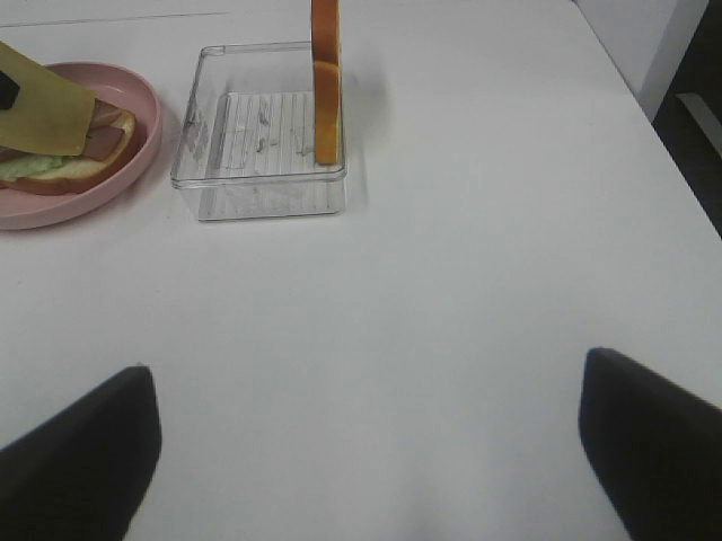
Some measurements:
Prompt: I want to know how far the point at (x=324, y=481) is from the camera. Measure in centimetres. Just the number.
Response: 32.1

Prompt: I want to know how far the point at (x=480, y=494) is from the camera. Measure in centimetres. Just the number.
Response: 31.4

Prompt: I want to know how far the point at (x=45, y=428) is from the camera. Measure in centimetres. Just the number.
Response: 9.1

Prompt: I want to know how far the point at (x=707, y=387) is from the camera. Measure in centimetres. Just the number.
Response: 35.1

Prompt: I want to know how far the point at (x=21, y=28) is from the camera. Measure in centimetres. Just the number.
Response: 67.4

